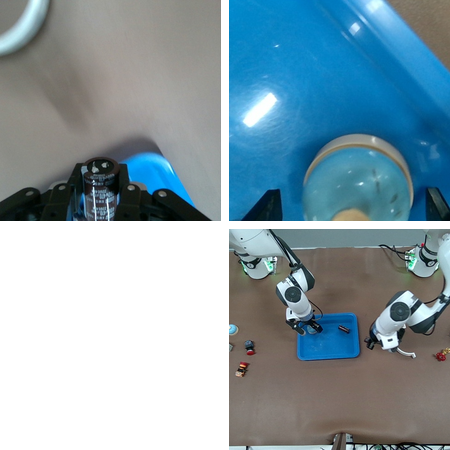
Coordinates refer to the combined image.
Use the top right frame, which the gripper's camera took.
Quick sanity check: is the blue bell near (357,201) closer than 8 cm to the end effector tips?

Yes

